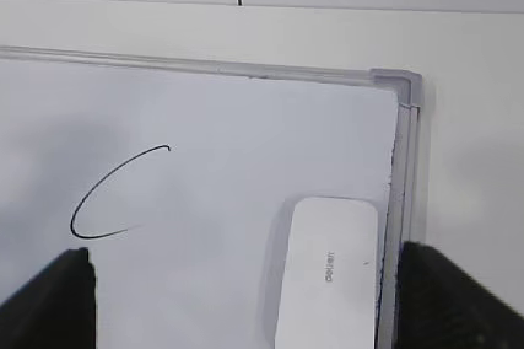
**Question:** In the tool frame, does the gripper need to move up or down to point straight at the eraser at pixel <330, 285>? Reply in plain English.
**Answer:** Shift down.

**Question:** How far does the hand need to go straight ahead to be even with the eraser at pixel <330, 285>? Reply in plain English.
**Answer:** 0.240 m.

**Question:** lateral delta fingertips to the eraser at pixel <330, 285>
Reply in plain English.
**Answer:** Approximately 0.065 m to the right.

